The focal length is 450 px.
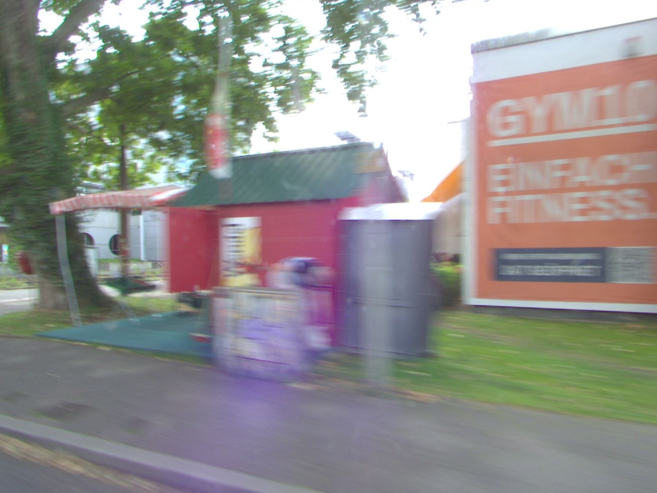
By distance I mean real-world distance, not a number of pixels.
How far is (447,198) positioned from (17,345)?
20.7m

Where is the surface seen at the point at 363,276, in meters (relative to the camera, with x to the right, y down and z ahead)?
(0.48, 0.41, 6.23)

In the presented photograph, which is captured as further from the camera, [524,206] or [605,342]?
[524,206]

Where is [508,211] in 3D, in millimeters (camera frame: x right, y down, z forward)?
(4422, -810, 10928)

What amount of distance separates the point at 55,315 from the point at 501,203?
10.2 m

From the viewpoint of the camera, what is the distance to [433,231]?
6303 mm

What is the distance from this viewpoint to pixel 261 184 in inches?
284

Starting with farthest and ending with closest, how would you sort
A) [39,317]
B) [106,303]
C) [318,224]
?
[106,303], [39,317], [318,224]

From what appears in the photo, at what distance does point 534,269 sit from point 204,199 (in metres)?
7.83

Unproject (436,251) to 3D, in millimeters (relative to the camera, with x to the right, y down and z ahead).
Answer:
(1617, 67, 6627)

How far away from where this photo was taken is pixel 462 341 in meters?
7.60

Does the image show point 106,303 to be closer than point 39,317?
No

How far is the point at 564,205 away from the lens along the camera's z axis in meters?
10.4

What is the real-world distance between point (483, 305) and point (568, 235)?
8.23ft

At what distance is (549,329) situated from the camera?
8.76m

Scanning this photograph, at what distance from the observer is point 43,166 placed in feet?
28.3

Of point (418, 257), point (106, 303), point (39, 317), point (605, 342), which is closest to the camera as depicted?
point (418, 257)

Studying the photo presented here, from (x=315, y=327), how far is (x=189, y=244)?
2.55 m

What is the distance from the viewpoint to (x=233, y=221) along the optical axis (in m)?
7.10

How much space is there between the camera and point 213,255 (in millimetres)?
7326

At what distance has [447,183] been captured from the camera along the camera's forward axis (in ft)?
70.6

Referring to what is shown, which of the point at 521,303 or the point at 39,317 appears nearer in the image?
the point at 39,317

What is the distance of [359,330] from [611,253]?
7.15m
